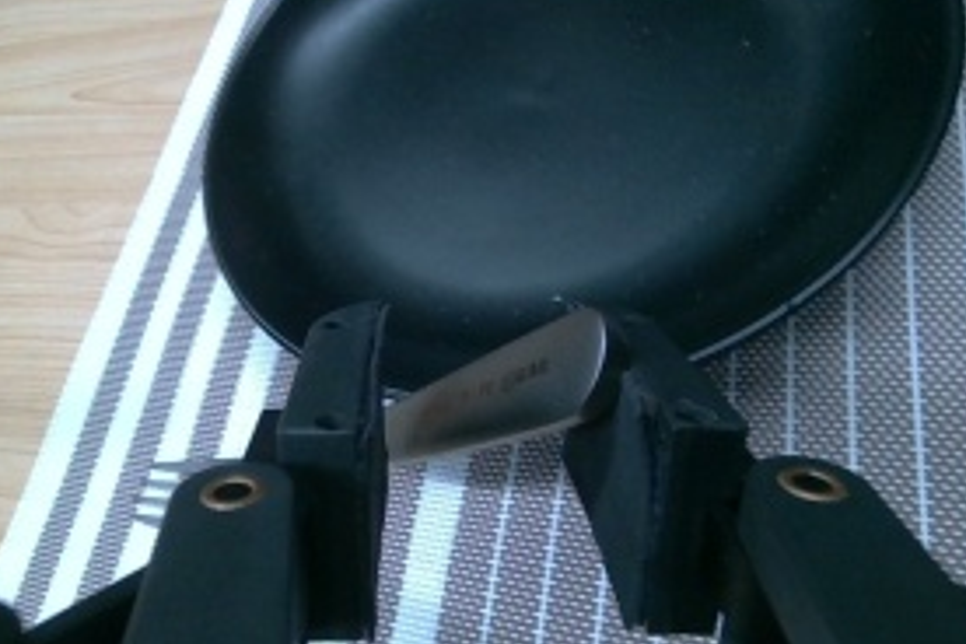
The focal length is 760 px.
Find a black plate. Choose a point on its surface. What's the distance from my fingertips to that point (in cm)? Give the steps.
Where the fingertips would meet: pixel (475, 355), depth ≈ 11.2 cm
Black plate: pixel (593, 96), depth ≈ 22.6 cm
Forward = object depth - fingertip depth = 22.6 - 11.2 = 11.4 cm
Right of the fingertips ≈ 4.4 cm
Down from the fingertips ≈ -7.0 cm
Straight-line distance = sqrt(forward^2 + right^2 + down^2) = sqrt(11.4^2 + 4.4^2 + (-7.0)^2) = 14.1 cm
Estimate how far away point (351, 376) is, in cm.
8.8
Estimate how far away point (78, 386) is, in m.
0.260
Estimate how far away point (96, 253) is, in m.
0.288
